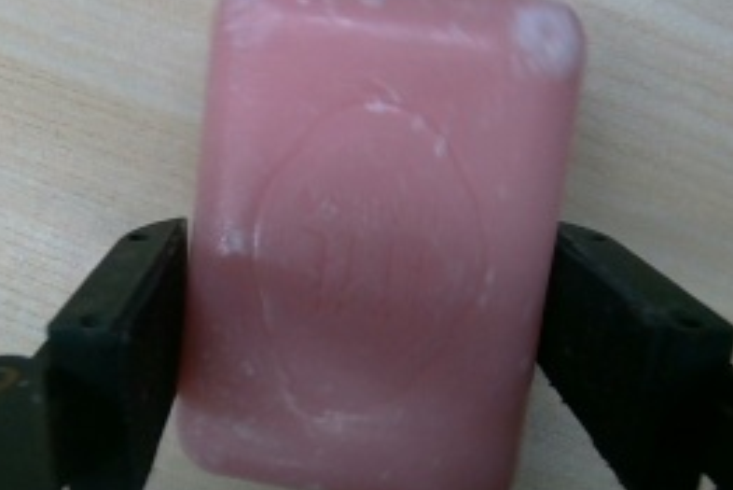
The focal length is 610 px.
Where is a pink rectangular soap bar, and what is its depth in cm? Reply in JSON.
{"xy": [395, 85], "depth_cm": 7.8}
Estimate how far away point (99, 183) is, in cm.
11.8
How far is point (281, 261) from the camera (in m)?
0.082
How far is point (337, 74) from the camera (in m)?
0.078
